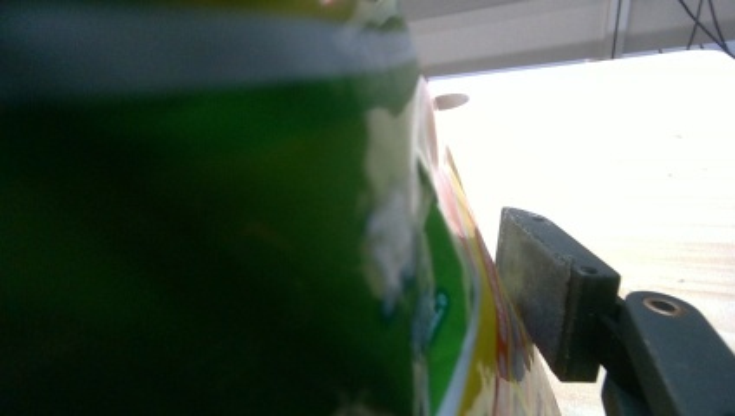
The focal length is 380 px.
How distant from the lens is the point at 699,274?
15.9 centimetres

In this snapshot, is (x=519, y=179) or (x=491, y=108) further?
(x=491, y=108)

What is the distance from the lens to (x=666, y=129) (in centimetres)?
25.5

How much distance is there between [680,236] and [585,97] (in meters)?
0.184

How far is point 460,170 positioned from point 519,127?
0.254ft

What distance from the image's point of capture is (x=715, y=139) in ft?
0.768

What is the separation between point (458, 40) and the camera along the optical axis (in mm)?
1289

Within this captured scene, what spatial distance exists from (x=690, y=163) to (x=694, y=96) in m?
0.105

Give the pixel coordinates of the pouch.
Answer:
(215, 241)

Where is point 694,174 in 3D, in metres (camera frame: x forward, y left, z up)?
(0.211, -0.185, 0.019)

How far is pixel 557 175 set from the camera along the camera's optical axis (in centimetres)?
23.9

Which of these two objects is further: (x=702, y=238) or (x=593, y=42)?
(x=593, y=42)

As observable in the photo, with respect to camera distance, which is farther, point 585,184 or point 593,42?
point 593,42

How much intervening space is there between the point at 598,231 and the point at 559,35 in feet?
4.359

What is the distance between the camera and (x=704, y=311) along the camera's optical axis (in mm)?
146

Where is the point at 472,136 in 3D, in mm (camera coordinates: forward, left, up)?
(310, -87, 59)

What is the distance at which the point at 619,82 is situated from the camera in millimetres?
335

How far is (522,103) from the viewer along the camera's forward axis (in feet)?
1.121
